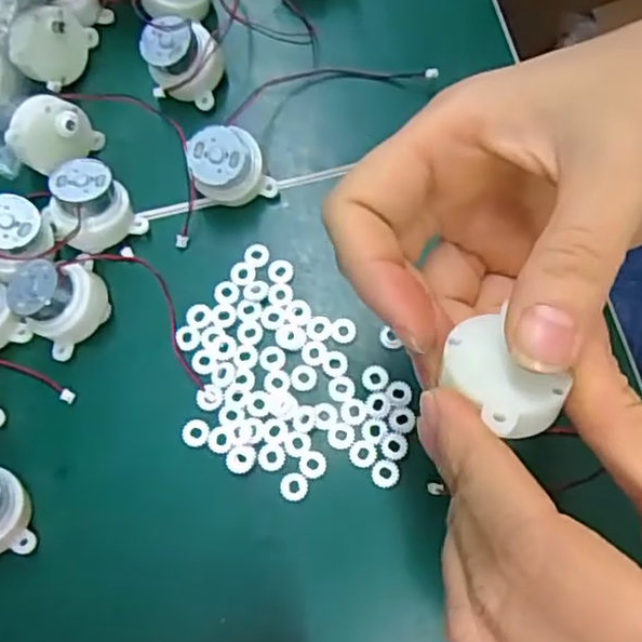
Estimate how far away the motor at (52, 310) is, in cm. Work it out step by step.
Edges: (25, 262), (90, 337)
Real size ~ 4.0 cm
Size in the image = sqrt((90 - 25)**2 + (337 - 262)**2) = 99 px
Focal length ~ 700 px
Distance = focal length * real size / size in the image = 700 * 4.0 / 99 = 28.3 cm
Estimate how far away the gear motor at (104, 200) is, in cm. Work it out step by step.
Edges: (73, 159), (110, 248)
Real size ~ 4.0 cm
Size in the image = sqrt((110 - 73)**2 + (248 - 159)**2) = 96 px
Distance = focal length * real size / size in the image = 700 * 4.0 / 96 = 29.2 cm
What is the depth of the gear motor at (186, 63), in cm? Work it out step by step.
Edges: (181, 17), (181, 102)
Real size ~ 3.8 cm
Size in the image = 102 - 17 = 85 px
Distance = focal length * real size / size in the image = 700 * 3.8 / 85 = 31.3 cm
